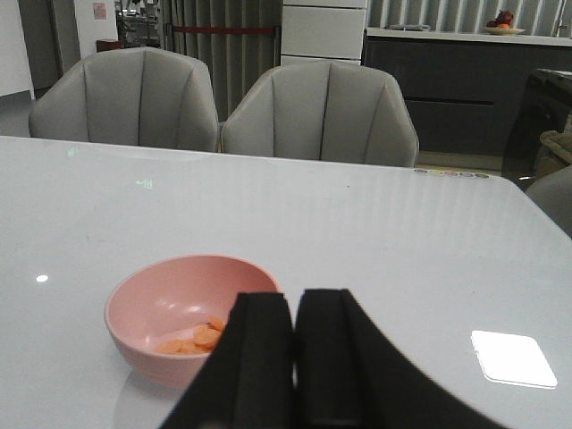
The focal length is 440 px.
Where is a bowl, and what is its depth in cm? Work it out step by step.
Location: (155, 307)
Endpoints: (127, 362), (228, 256)
Span in the image = √((228 - 127)² + (362 - 256)²) = 146 px
Real span ≈ 12.8 cm
Depth = focal length · real span / span in the image = 440 · 12.8 / 146 = 38.6 cm
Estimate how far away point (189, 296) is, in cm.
40.2
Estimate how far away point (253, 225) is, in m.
0.606
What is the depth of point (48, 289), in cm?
44.9
